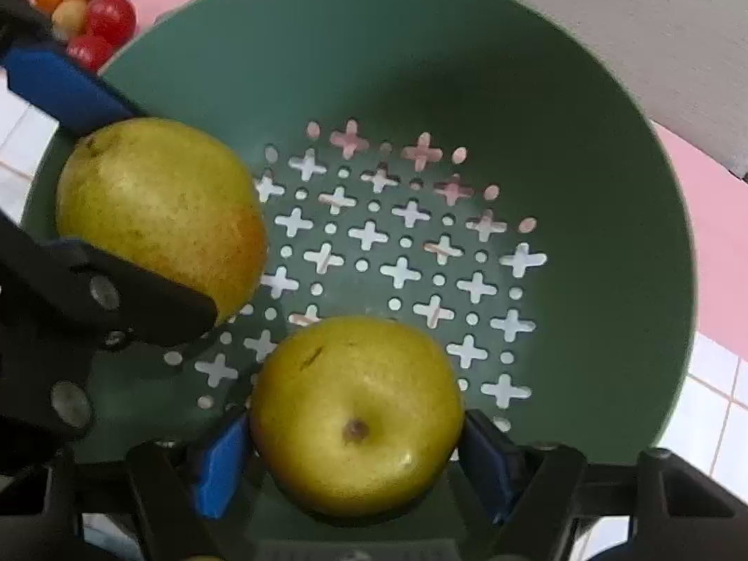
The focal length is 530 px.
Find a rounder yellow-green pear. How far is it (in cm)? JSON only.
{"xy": [358, 399], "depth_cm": 11.8}
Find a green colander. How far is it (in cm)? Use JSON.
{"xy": [455, 172], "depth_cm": 20.1}
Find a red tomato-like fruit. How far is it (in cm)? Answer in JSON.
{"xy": [110, 15], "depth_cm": 22.6}
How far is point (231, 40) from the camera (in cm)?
16.9
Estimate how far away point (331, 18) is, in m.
0.165
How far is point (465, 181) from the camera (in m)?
0.201
